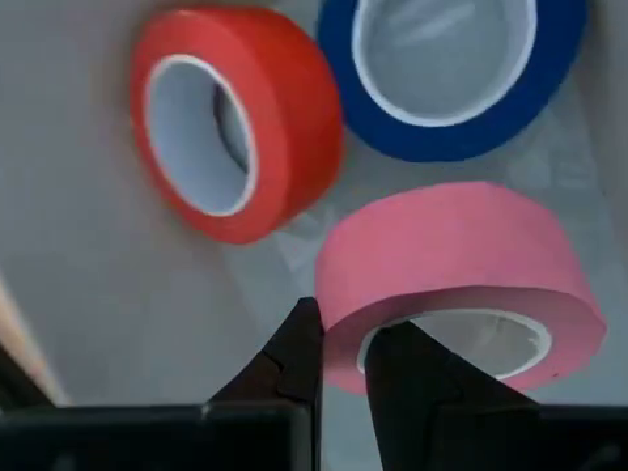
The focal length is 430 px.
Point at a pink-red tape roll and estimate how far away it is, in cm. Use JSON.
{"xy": [453, 262], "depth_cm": 7.7}
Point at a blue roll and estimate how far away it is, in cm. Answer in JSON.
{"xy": [449, 64], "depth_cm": 11.1}
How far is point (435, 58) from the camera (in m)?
0.11
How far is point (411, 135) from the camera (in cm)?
11.0
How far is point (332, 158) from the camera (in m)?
0.12
